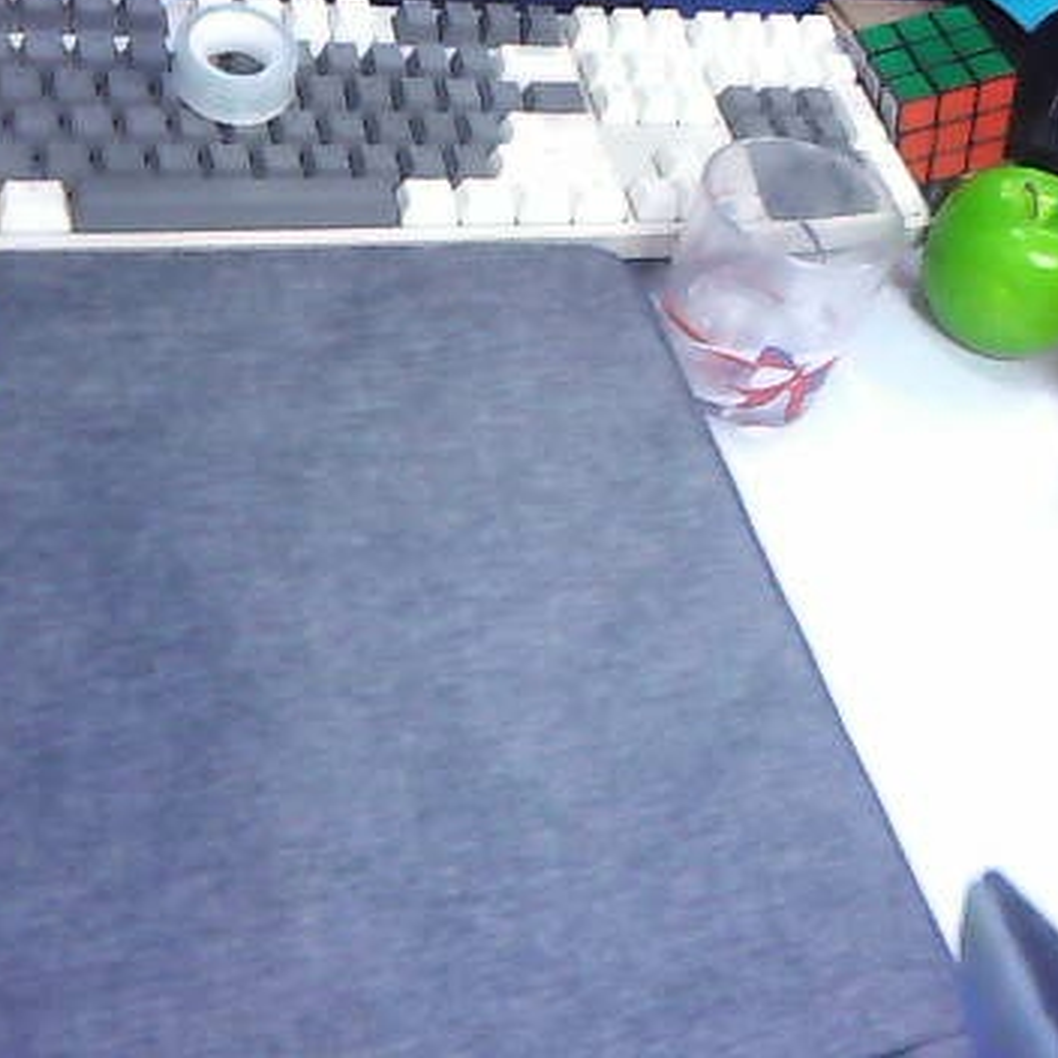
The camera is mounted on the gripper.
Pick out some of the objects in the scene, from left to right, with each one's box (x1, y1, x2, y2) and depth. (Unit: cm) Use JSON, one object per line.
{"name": "white tape roll", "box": [168, 3, 298, 126], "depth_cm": 53.8}
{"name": "clear plastic cup", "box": [658, 138, 908, 424], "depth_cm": 47.6}
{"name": "rubik's cube", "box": [857, 6, 1016, 183], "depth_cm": 62.5}

